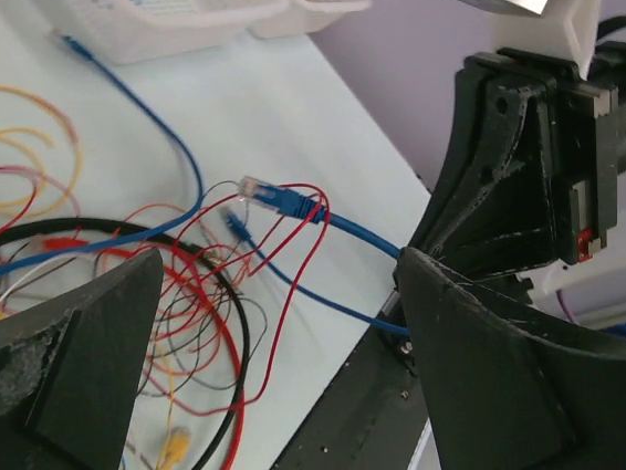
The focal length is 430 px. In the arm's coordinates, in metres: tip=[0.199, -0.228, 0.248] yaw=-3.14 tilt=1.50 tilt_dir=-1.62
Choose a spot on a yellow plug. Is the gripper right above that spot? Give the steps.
Yellow plug: pixel (175, 448)
Going straight down, the gripper lands at: (94, 387)
Error right in the picture ≈ 0.067 m
Error up in the picture ≈ -0.036 m
Picture right, in the arm's axes = (cos(yaw), sin(yaw)) = (cos(-3.14), sin(-3.14)) = (-1.000, -0.002)
Picture up, in the arm's axes = (-sin(yaw), cos(yaw)) = (0.002, -1.000)
Move = error right × picture right + error up × picture up = 0.067 × (-1.000, -0.002) + (-0.036) × (0.002, -1.000) = (-0.067, 0.036) m
New position = tip + move = (0.199, -0.228) + (-0.067, 0.036) = (0.132, -0.192) m
Length of the move = √((-0.067)² + 0.036²) = 0.076 m
Lined up (within 0.02 m)? 0.076 ≥ 0.02, so no
